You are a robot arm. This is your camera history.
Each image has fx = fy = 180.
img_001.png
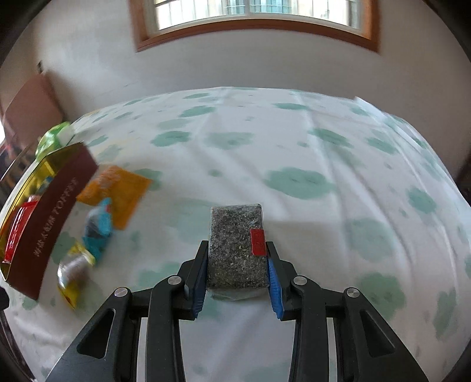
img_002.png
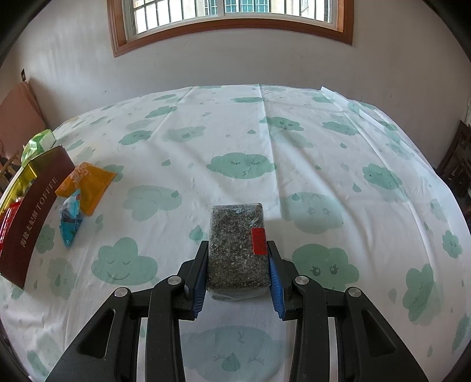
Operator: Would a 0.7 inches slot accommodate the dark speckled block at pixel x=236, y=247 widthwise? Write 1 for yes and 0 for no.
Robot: 0
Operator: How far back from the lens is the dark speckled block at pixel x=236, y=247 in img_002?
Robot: About 4.1 inches
